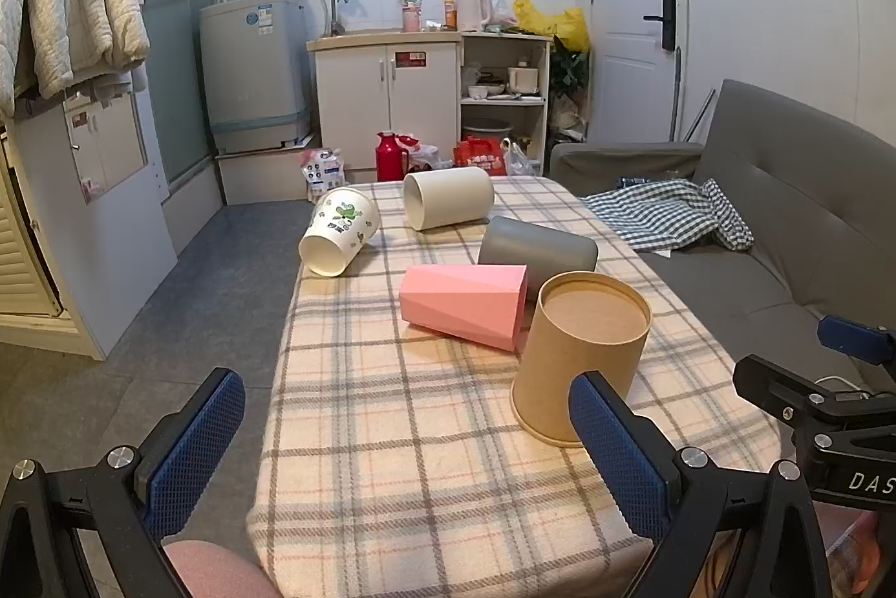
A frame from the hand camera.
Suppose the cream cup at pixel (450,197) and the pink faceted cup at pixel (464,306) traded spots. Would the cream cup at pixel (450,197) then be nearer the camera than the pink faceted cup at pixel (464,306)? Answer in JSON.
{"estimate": "yes"}
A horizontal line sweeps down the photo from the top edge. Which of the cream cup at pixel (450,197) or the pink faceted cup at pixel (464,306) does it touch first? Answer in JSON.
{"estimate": "the cream cup"}
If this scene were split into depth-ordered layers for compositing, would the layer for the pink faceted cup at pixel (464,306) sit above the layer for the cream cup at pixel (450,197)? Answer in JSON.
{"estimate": "yes"}
